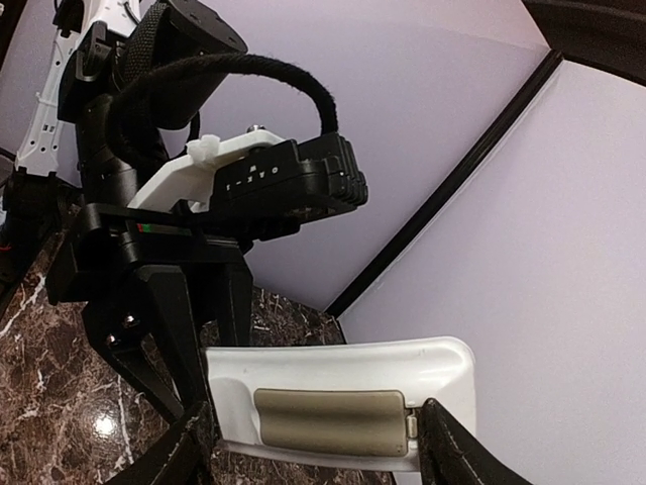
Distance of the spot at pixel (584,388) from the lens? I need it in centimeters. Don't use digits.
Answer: forty centimetres
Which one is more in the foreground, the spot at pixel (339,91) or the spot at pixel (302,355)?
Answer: the spot at pixel (302,355)
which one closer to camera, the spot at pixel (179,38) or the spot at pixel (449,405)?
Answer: the spot at pixel (449,405)
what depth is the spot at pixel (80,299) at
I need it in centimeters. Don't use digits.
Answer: thirteen centimetres
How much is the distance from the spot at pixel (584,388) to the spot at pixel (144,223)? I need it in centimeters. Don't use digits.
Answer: sixty-two centimetres
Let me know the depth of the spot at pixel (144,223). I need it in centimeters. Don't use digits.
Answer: fourteen centimetres
